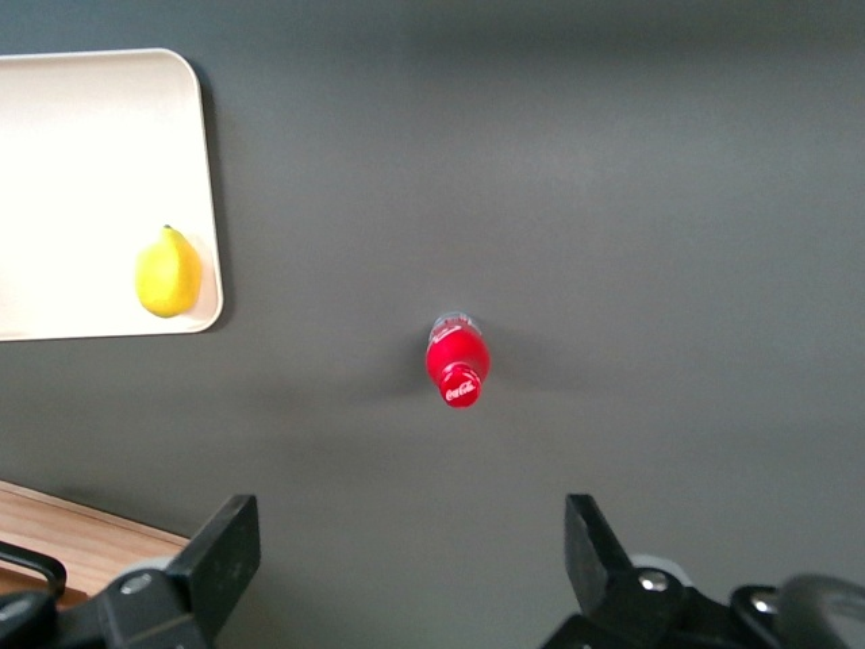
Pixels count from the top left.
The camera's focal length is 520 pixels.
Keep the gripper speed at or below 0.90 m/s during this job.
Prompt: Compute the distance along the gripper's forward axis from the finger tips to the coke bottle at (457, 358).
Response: approx. 217 millimeters

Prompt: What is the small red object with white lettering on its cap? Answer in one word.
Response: Bottle

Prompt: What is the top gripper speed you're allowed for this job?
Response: 0.90 m/s

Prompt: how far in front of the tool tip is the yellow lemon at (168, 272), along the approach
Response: approx. 327 millimeters

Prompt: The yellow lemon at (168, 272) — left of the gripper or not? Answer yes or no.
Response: yes

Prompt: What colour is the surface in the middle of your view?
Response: Dark grey

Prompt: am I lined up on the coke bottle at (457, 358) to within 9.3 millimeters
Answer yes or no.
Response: no

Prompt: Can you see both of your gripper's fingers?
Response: Yes, both are visible

